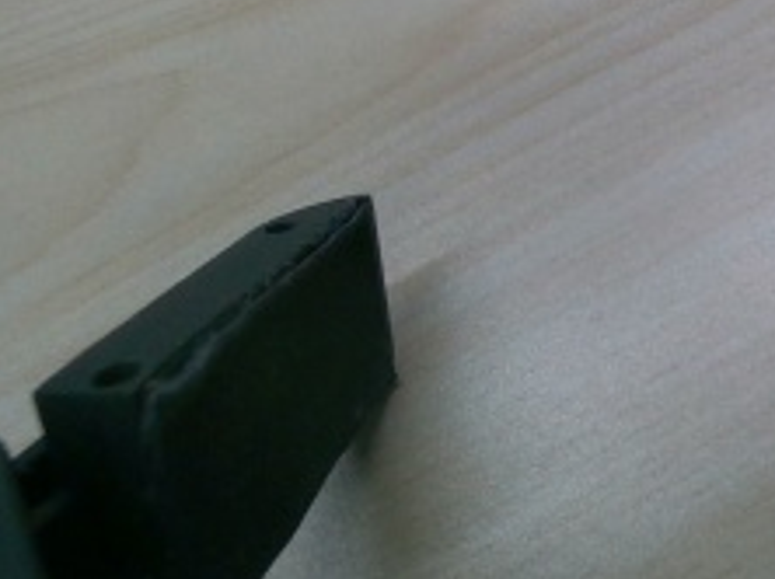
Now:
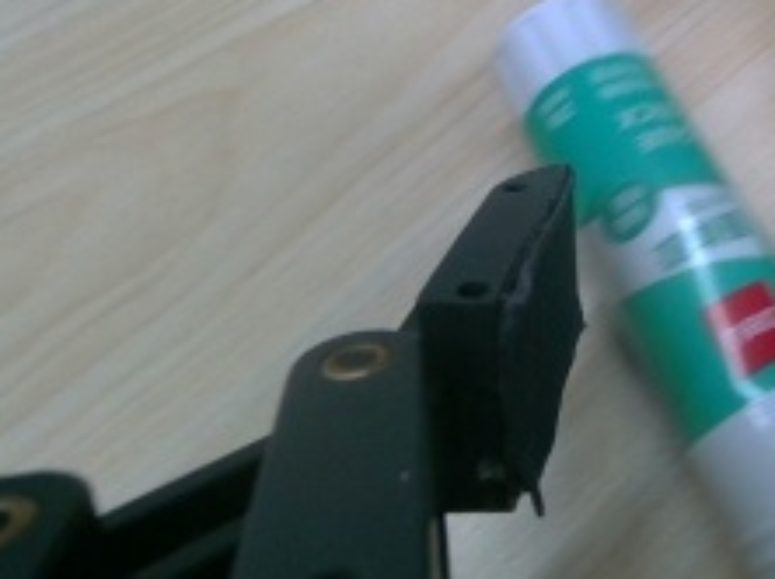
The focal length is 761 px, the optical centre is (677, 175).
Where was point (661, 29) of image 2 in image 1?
out of view
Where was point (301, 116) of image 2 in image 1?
out of view
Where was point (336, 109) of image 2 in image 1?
out of view
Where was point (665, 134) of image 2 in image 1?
out of view
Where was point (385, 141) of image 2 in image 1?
out of view
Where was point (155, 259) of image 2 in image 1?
out of view
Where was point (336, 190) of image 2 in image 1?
out of view
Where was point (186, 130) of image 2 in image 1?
out of view
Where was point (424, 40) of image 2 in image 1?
out of view
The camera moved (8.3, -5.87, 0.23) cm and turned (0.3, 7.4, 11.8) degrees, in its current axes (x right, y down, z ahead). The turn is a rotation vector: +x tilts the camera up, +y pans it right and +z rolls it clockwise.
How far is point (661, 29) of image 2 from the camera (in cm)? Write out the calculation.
In image 1: out of view, so can't triangulate
Depth by eye: about 15.6 cm
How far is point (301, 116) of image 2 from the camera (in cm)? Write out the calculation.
In image 1: out of view, so can't triangulate
Depth by eye: about 14.5 cm
